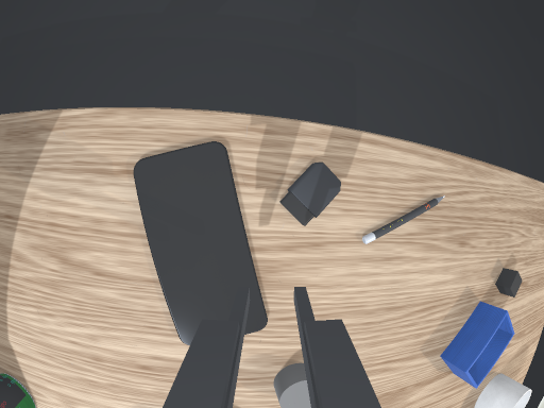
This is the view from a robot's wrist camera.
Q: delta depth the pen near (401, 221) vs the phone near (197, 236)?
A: 3.3 centimetres
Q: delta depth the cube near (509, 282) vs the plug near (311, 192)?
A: 4.1 centimetres
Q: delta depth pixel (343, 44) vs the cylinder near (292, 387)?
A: 83.9 centimetres
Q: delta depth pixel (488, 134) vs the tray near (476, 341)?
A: 98.1 centimetres
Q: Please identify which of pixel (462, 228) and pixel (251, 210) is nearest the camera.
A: pixel (251, 210)
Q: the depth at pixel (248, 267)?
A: 20.6 centimetres
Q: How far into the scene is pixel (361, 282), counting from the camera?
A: 23.3 centimetres
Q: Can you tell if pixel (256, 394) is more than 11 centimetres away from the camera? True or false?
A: true
